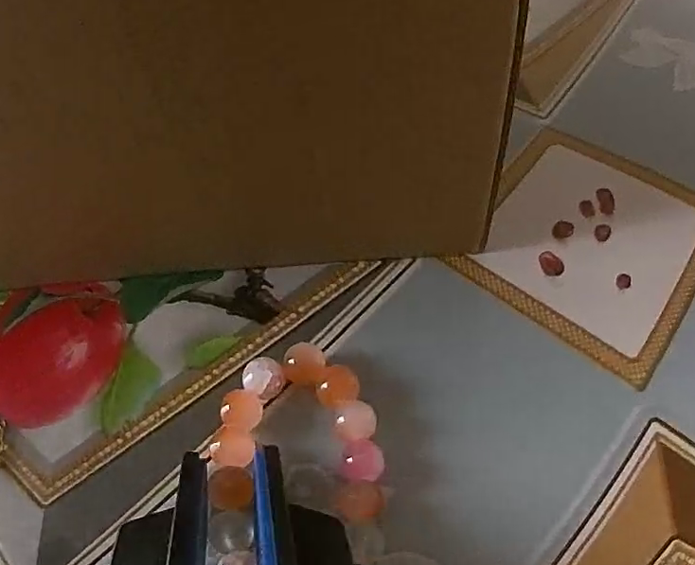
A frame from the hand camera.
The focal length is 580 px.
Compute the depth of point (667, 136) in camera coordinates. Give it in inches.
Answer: Estimated at 7.9 in.
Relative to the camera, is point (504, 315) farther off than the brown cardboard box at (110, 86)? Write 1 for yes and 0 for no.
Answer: 1
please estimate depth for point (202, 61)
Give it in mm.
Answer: Close to 118 mm.
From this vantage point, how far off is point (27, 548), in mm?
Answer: Point (27, 548) sits about 135 mm away.
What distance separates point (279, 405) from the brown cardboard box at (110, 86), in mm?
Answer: 93 mm
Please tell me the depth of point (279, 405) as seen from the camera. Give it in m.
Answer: About 0.155 m from the camera.
